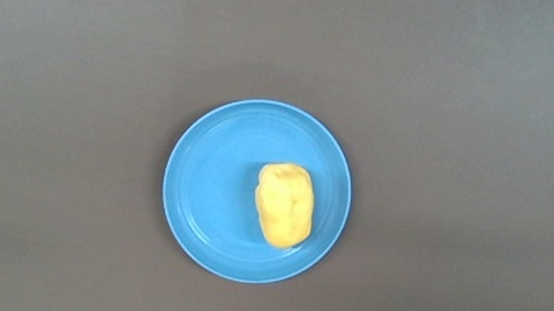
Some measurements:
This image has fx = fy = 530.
Q1. To pick up the blue plate, how wide is it across? Reply in plain English.
A1. The blue plate measures 19.8 cm across.

Q2. What is the distance between the camera and the blue plate? Reply in plain English.
A2. Relative to the camera, the blue plate sits at a depth of 56.3 cm.

